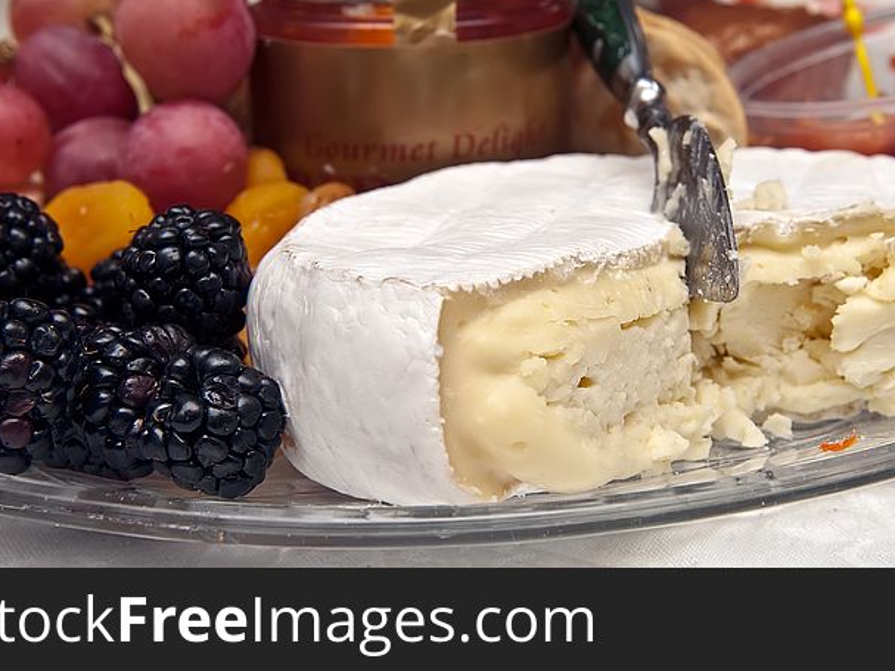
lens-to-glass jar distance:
37 cm
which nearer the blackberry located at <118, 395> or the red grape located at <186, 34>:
the blackberry
